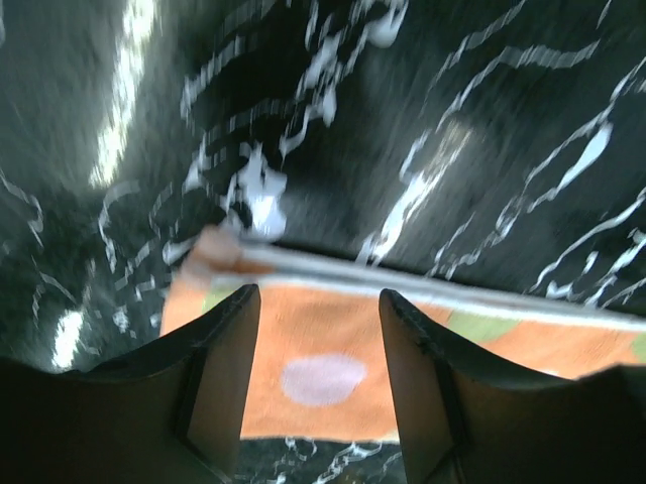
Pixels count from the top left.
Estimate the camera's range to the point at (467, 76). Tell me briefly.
About 12.6 cm.

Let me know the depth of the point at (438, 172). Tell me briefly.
About 14.6 cm.

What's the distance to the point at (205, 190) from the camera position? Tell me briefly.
I'd estimate 13.6 cm.

